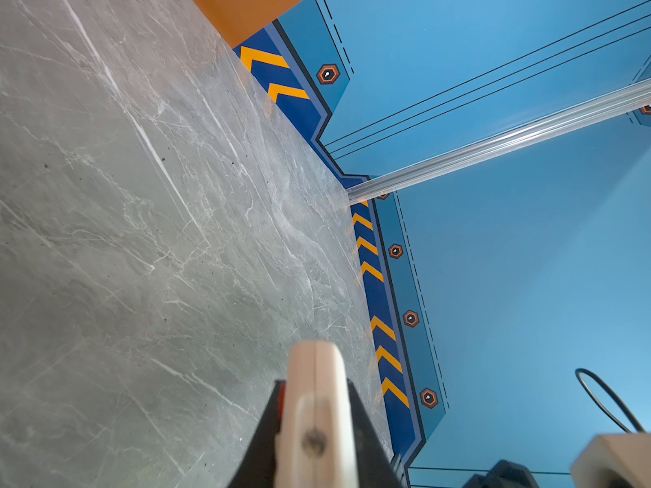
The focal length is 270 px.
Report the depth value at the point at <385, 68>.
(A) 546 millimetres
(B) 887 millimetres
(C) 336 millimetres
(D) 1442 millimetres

(A)

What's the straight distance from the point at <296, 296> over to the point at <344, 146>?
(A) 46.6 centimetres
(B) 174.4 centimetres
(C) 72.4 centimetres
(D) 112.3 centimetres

(A)

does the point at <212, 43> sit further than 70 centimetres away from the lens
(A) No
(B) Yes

(A)

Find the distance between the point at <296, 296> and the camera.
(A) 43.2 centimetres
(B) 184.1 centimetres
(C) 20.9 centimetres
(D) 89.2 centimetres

(A)

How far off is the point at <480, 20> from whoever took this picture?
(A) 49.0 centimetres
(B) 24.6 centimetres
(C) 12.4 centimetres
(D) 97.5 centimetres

(A)

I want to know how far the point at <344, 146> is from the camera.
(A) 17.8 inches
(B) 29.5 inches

(B)

